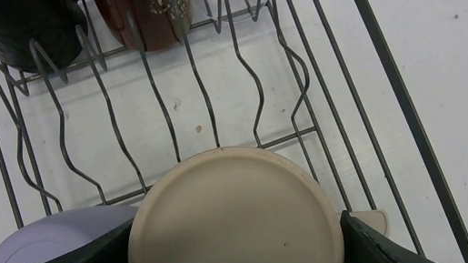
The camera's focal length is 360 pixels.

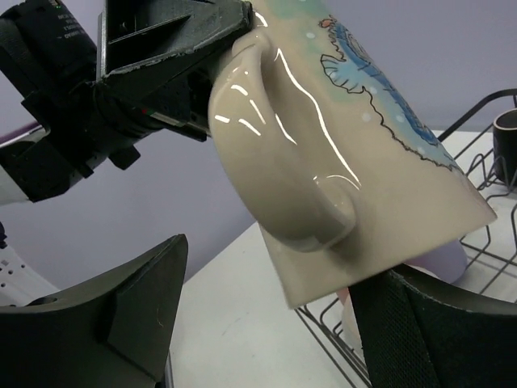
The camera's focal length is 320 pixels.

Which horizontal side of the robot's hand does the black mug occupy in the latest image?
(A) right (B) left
(A) right
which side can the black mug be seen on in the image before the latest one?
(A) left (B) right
(A) left
